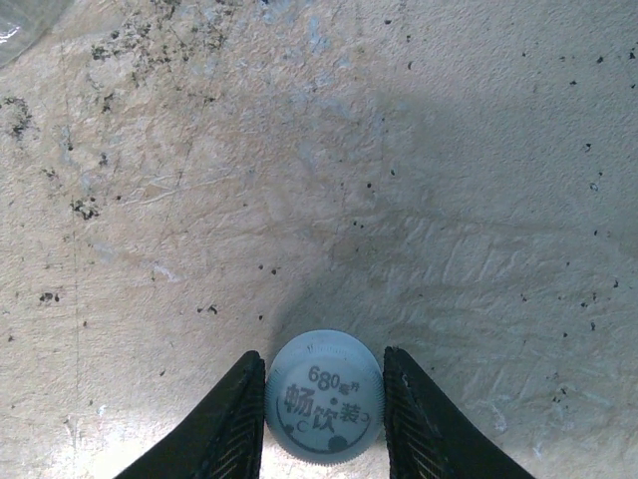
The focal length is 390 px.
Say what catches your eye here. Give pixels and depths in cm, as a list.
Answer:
- white cap (323, 409): 9.1 cm

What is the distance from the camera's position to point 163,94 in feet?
0.337

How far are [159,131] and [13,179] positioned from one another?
0.042 meters

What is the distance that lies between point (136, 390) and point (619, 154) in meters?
0.141

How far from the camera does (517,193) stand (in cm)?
10.0

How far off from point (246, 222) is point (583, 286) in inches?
3.50

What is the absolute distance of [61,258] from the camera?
4.12 inches

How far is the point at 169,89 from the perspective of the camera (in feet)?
0.337

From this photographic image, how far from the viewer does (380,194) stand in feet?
0.332

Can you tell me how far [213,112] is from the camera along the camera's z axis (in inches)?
4.03

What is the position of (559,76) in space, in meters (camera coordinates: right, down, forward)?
(0.062, -0.041, 0.099)

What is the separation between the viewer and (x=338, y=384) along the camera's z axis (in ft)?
0.302

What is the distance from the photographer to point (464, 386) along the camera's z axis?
101 millimetres

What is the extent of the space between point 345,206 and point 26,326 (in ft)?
0.304

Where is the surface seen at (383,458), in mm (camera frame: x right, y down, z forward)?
(17, 58, 103)
